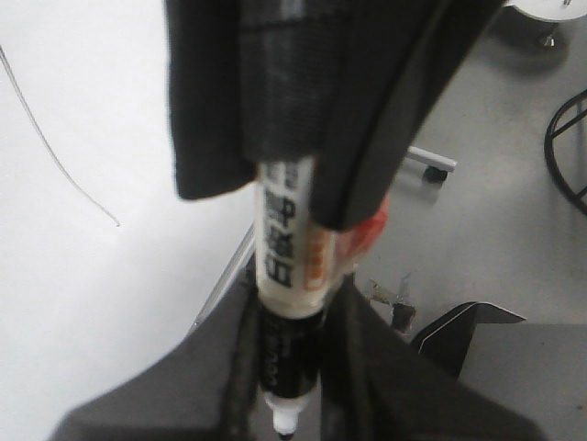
- What distance separates point 401,308 from point 193,134 in m? Leave out the unit.
= 1.126
- What distance separates point 437,175 from point 199,254 in m? Leave out the unit.
= 1.038
- What distance separates point 437,97 from point 339,377 in m? Leave out the unit.
= 0.054
- Depth to point 437,175, please. Measure in m. Leave out the unit.
= 1.291
- Judging by depth only, is point 199,254 nearer to the viewer than point 193,134?
= No.
